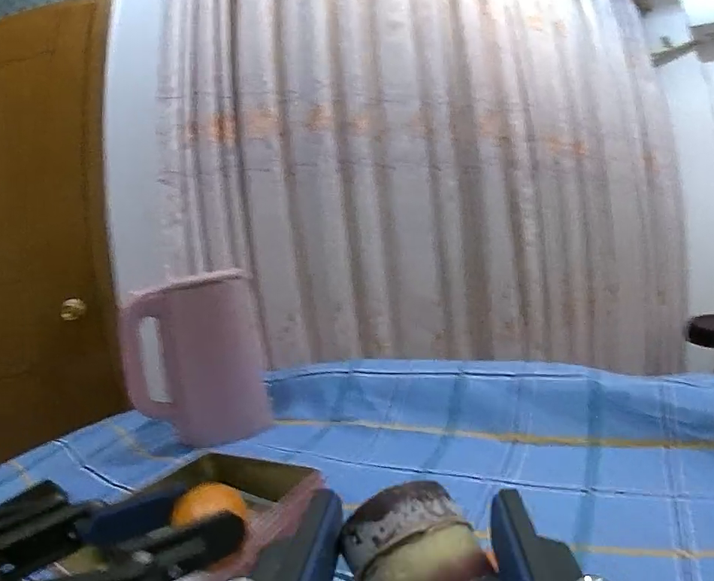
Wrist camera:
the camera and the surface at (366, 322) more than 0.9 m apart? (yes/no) yes
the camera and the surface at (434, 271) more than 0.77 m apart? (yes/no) yes
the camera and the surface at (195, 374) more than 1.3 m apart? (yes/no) no
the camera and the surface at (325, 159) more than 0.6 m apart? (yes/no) yes
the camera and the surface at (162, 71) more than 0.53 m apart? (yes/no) yes
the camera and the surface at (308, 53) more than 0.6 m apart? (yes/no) yes
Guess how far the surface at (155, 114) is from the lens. Roughly 1.10 m.
